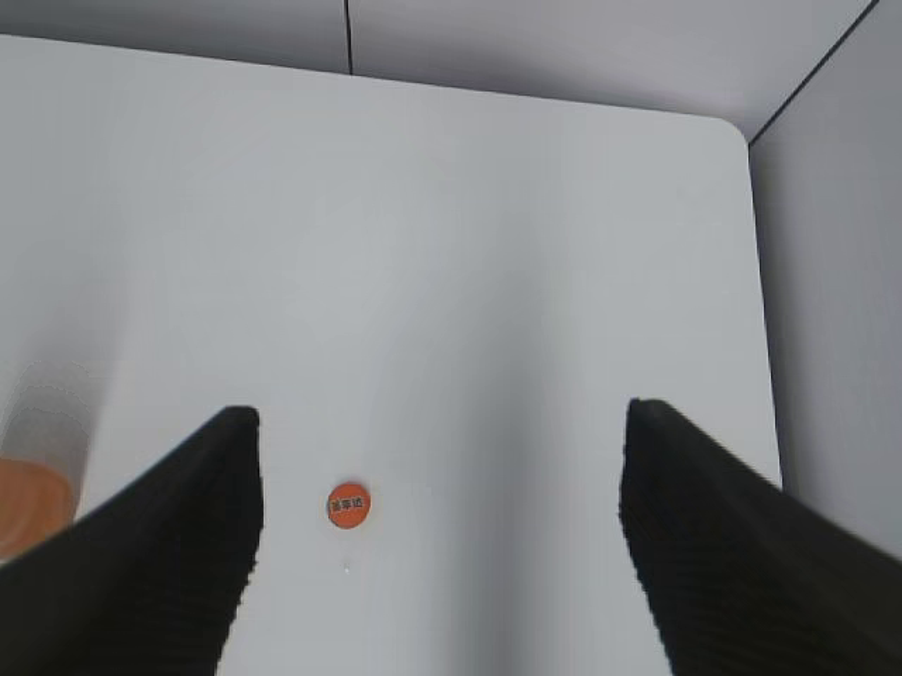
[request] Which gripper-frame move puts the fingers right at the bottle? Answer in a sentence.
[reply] The fingertips will meet the bottle after a gripper-frame move of 25.6 cm to the left, 21.7 cm down and 24.8 cm forward.
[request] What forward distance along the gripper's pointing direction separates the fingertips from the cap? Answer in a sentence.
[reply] The forward offset of the cap from the gripper's fingertips along the tool axis is 28.9 cm.
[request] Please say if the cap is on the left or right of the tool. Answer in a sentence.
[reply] With the gripper as reference, the cap sits to the left.
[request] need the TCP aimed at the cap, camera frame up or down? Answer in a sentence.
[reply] As shown by the wrist cam, the gripper reaches the cap in aim by moving down.
